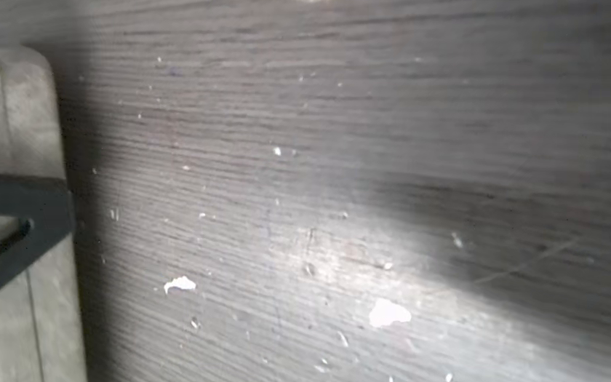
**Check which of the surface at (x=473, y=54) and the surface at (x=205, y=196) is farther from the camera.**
The surface at (x=205, y=196).

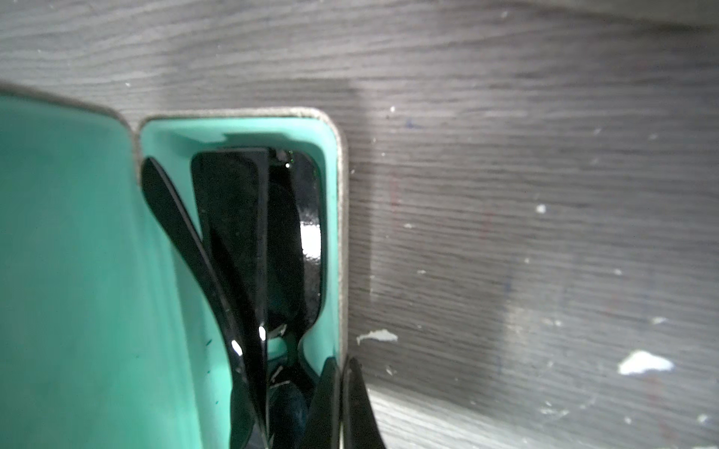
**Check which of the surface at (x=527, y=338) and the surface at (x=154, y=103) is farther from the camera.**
The surface at (x=154, y=103).

